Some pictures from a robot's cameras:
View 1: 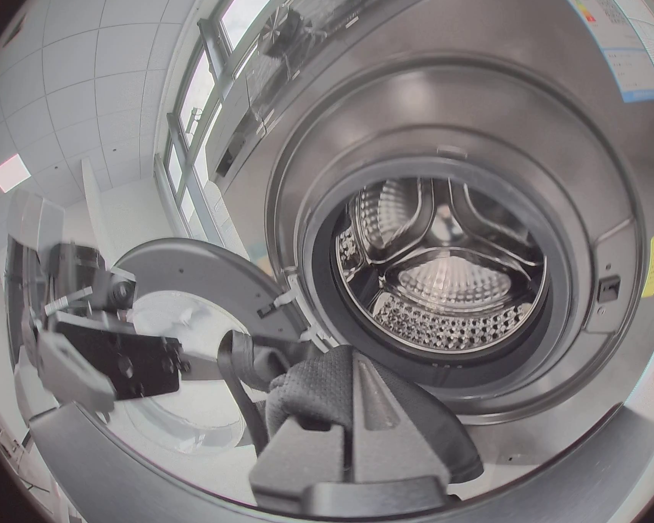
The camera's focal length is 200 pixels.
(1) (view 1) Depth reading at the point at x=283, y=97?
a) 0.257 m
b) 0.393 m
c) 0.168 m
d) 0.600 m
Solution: c)
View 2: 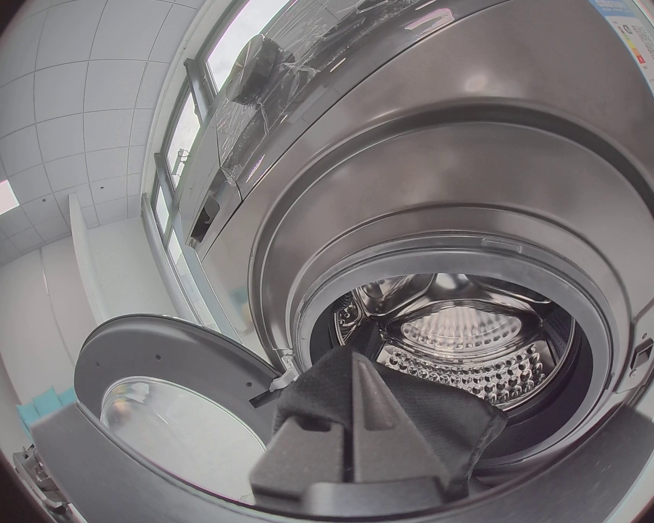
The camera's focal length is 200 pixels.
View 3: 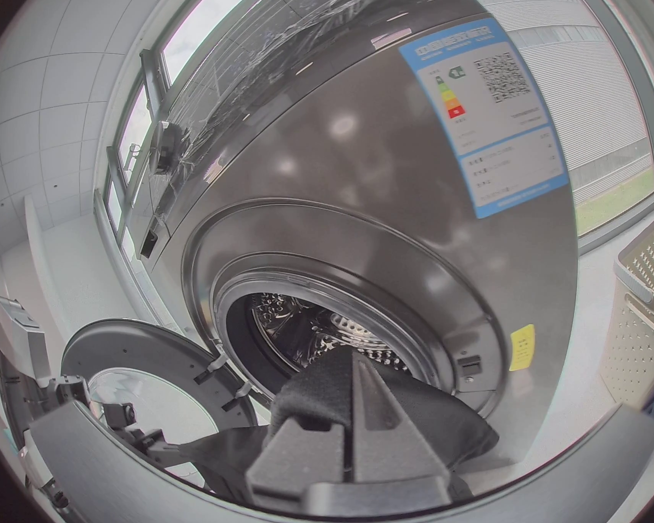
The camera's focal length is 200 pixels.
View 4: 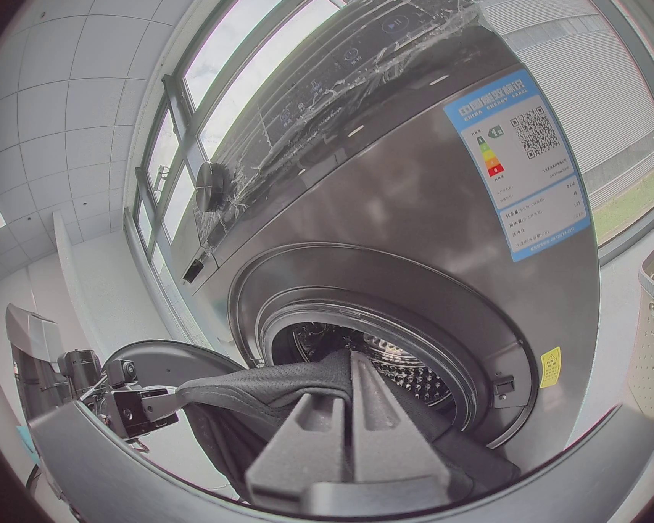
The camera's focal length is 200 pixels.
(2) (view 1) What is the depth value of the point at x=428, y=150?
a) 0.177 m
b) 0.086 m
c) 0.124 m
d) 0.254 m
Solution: c)
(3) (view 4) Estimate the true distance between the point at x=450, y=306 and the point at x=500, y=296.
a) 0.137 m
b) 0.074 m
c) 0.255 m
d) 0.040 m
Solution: d)
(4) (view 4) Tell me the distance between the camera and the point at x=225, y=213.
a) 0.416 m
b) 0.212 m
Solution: b)
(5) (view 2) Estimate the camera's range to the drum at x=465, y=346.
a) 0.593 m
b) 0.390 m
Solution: b)
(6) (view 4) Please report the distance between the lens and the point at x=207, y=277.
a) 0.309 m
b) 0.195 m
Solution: a)
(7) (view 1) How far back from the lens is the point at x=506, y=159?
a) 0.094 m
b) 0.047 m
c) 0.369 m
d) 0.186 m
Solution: a)
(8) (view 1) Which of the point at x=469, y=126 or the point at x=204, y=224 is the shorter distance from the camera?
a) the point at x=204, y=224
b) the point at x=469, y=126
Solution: b)
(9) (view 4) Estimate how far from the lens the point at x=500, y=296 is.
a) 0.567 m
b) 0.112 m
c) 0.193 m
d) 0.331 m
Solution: b)
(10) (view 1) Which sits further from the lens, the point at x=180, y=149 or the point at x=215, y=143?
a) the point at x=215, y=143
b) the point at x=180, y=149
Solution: b)
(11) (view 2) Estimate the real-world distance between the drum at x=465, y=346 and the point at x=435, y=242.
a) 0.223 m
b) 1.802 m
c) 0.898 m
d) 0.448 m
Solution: d)
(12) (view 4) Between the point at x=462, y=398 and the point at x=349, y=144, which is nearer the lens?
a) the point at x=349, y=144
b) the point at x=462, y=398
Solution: a)
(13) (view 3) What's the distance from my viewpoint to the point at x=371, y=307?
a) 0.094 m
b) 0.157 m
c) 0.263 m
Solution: b)
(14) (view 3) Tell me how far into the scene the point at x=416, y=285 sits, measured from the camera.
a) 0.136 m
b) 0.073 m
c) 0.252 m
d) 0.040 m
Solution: a)
